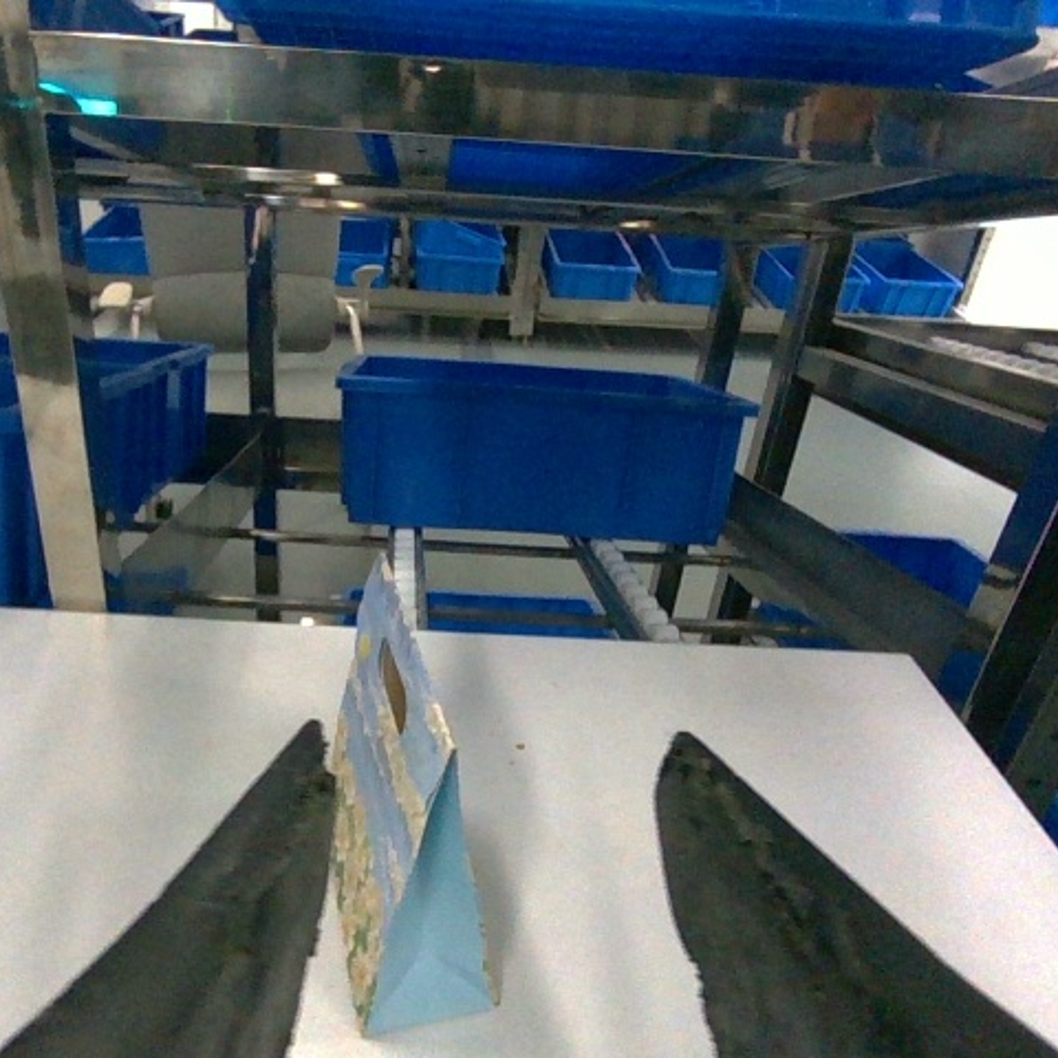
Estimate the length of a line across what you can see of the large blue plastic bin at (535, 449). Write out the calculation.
Physical span ≈ 44.0 cm
Edges: (343, 438), (733, 461)
Apparent span = √((733 - 343)² + (461 - 438)²) = 391 px
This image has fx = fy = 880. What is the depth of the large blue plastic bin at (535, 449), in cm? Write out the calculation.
Distance = focal length × physical span / apparent span = 880 × 44.0 / 391 = 99.0 cm
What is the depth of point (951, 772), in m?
0.516
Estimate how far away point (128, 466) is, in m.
0.944
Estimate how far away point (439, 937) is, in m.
0.327
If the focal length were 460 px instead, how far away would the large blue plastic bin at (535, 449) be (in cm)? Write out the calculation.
Distance = focal length × physical span / apparent span = 460 × 44.0 / 391 = 51.8 cm
